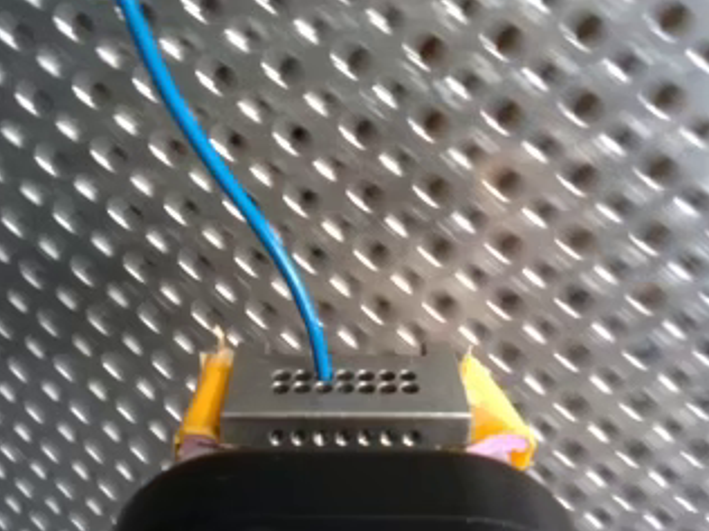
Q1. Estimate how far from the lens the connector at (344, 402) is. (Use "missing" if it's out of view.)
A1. 110 millimeters

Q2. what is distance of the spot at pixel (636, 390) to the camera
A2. 219 millimeters

